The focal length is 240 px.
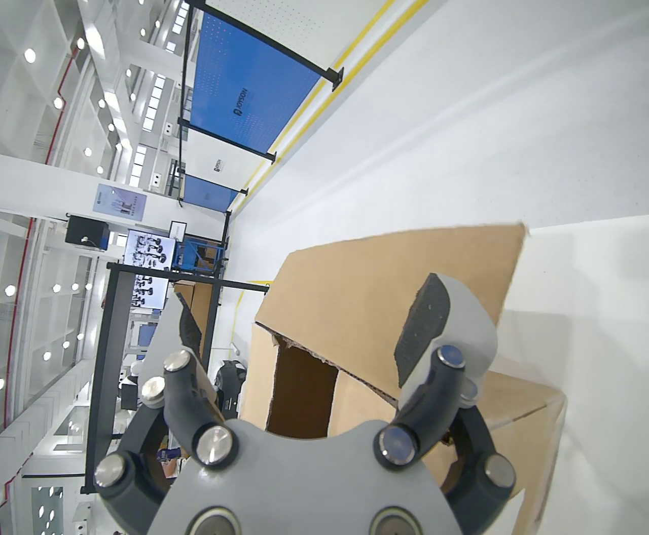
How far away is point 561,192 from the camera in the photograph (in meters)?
0.616

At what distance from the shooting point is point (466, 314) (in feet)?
0.266

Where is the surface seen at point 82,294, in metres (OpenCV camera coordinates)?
(-4.496, 0.434, 4.746)

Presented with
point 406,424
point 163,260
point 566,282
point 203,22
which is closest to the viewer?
point 406,424

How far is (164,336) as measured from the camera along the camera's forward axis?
9.4cm

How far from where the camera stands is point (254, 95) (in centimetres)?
205.7

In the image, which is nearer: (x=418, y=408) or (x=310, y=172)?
(x=418, y=408)

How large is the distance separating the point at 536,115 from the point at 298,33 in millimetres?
1611

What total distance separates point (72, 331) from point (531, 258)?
6740 millimetres

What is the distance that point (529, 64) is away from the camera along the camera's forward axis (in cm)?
70.6

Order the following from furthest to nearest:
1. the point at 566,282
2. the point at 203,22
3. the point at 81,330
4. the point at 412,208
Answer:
the point at 81,330 > the point at 203,22 > the point at 412,208 > the point at 566,282

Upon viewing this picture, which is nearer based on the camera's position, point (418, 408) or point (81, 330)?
point (418, 408)

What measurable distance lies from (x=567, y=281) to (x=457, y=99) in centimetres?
114.6

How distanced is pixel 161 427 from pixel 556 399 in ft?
0.799

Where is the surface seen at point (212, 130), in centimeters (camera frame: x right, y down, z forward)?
(-103.9, -149.1, 252.3)

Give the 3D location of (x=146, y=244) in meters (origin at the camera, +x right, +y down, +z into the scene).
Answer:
(-2.184, -0.362, 3.243)

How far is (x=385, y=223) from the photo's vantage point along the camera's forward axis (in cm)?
122.4

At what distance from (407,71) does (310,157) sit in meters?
1.073

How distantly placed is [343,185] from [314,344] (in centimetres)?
155.9

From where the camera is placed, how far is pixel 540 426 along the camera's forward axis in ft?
0.475

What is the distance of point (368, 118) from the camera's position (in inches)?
58.47

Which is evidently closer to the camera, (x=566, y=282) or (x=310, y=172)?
(x=566, y=282)

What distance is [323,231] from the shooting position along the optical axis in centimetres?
174.7
